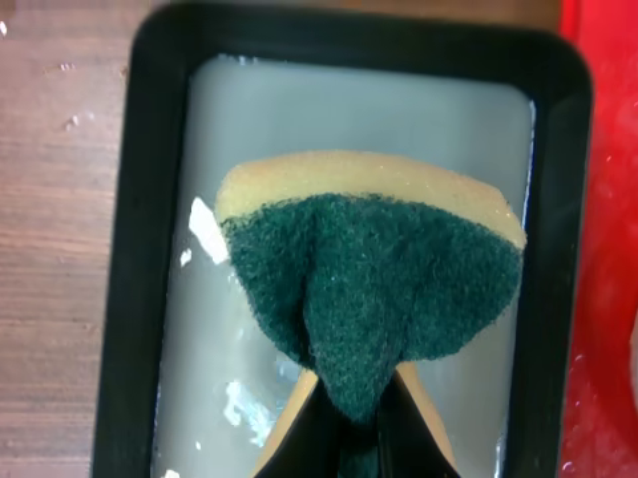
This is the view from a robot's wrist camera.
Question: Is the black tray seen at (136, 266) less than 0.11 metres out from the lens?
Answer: no

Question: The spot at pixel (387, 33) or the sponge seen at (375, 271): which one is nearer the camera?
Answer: sponge seen at (375, 271)

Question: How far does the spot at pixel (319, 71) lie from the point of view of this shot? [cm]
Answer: 21.1

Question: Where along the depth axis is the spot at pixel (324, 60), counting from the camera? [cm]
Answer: 20.7

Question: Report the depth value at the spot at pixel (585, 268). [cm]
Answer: 19.7

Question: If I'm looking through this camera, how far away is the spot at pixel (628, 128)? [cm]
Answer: 19.4

